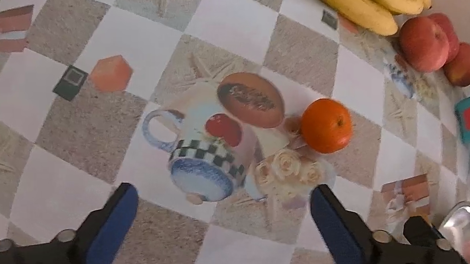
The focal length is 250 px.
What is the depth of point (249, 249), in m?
0.149
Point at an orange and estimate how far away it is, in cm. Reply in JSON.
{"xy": [325, 127], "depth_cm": 15.5}
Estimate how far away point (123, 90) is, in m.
0.160
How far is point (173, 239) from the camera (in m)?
0.141
